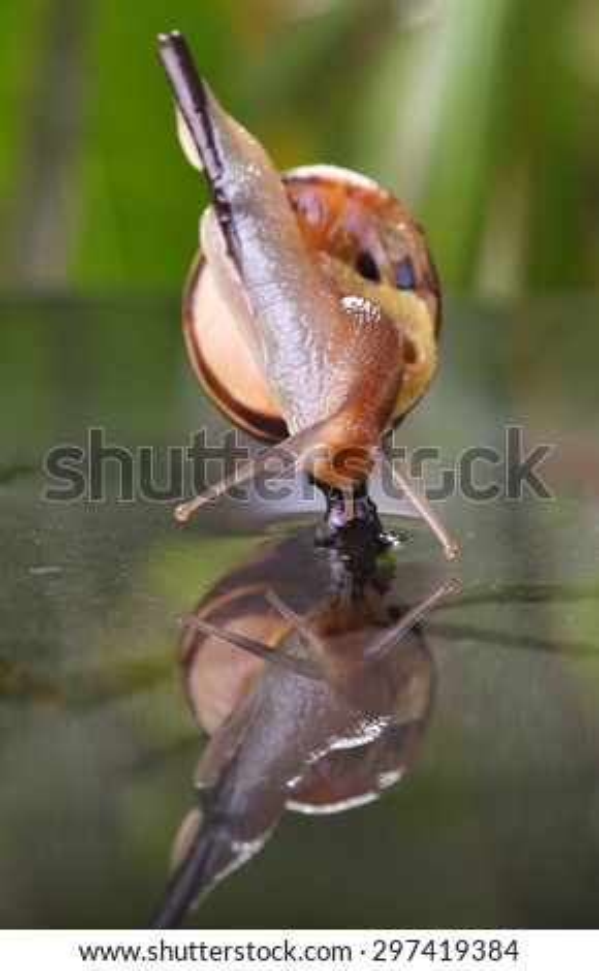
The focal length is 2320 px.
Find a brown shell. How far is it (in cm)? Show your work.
Pixel: (354, 265)
Opposite edges: (205, 389), (403, 207)
Span in pixels = sqrt((403 - 205)**2 + (389 - 207)**2) = 269 px
Real span ~ 1.9 cm
Distance = focal length * real span / span in pixels = 2320 * 1.9 / 269 = 16.4 cm
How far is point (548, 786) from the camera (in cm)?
11.7
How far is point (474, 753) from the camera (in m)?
0.121
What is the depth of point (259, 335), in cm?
15.9
